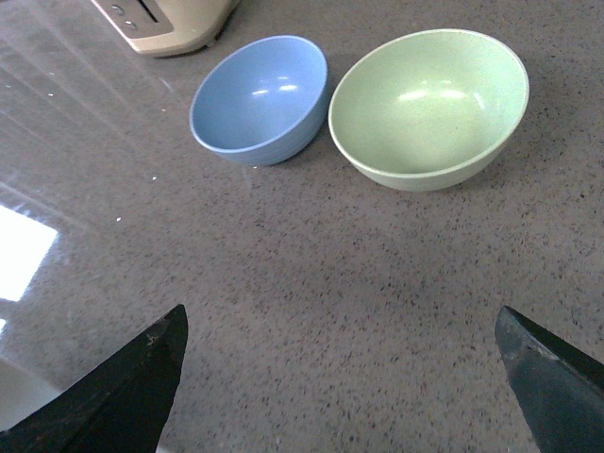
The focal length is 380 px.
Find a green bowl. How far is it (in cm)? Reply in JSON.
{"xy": [428, 108], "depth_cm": 31.5}
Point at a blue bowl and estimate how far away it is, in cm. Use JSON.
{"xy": [259, 108], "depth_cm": 38.4}
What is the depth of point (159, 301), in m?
0.339
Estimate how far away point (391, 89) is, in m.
0.316
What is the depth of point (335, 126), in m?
0.283
